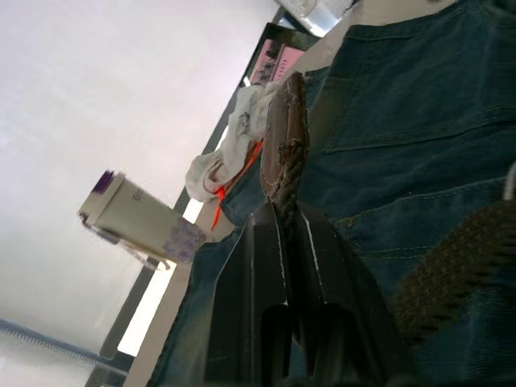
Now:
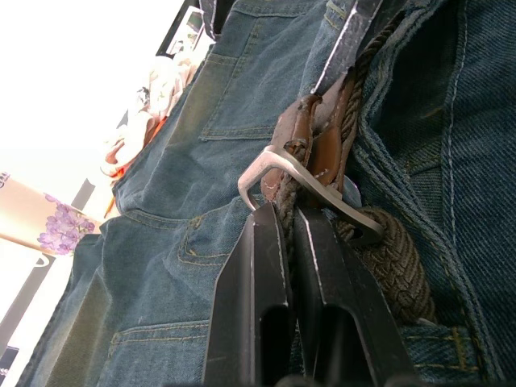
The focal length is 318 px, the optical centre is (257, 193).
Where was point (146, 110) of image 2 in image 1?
[246, 132]
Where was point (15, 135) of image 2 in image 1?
[123, 159]
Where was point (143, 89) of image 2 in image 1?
[245, 114]
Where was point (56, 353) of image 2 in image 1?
[192, 348]
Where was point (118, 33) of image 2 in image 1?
[204, 67]
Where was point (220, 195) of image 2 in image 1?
[374, 197]
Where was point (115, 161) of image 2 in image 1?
[215, 180]
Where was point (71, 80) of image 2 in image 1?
[166, 110]
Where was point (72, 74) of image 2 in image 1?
[167, 105]
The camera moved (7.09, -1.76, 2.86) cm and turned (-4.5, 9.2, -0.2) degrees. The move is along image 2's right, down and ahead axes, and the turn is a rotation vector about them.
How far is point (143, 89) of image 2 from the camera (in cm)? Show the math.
Same point in image 1: (245, 114)
Lens distortion: small
Without the rotation = (245, 114) rotated by (4.5, -9.2, 0.2) degrees = (193, 85)
Shift in x = 193 − 143 = 50 px
Pixels from centre = 193 − 257 = -64 px
Depth = (focal length × move right − pixels from centre × move ahead) ÷ shift = (318 × 7.09 − (-64) × 2.86) ÷ 50 = (2254.62 − (-183.04)) ÷ 50 = 2437.66 ÷ 50 = 48.8 cm
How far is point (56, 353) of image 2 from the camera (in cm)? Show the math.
Same point in image 1: (192, 348)
Lens distortion: small
Without the rotation = (192, 348) rotated by (4.5, -9.2, 0.2) degrees = (139, 324)
Shift in x = 139 − 56 = 83 px
Pixels from centre = 139 − 257 = -118 px
Depth = (focal length × move right − pixels from centre × move ahead) ÷ shift = (318 × 7.09 − (-118) × 2.86) ÷ 83 = (2254.62 − (-337.48)) ÷ 83 = 2592.1 ÷ 83 = 31.2 cm
